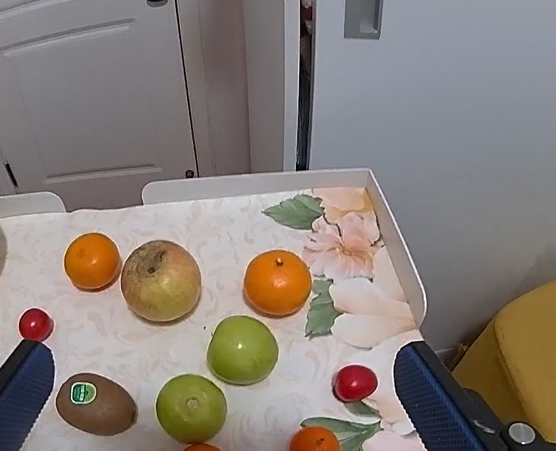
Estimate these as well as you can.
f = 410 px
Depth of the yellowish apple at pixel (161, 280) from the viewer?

Roughly 31.9 centimetres from the viewpoint.

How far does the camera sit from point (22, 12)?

About 94.1 centimetres.

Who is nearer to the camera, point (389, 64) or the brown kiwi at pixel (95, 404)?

Pretty sure it's the brown kiwi at pixel (95, 404).

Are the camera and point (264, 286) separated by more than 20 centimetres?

Yep.

